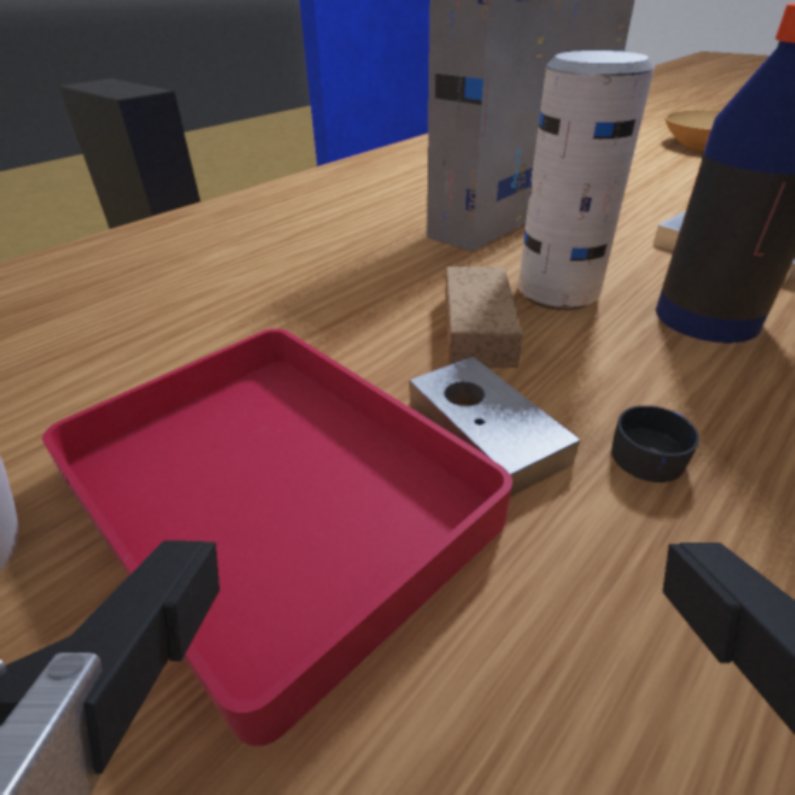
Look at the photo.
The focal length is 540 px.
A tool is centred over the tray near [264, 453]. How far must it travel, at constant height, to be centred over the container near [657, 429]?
163 millimetres
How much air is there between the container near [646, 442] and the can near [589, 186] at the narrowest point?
111 millimetres
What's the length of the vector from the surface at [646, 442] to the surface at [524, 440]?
59 millimetres
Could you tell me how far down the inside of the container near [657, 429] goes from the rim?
12 millimetres
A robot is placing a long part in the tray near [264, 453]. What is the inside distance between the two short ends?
154 millimetres
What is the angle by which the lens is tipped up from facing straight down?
52 deg
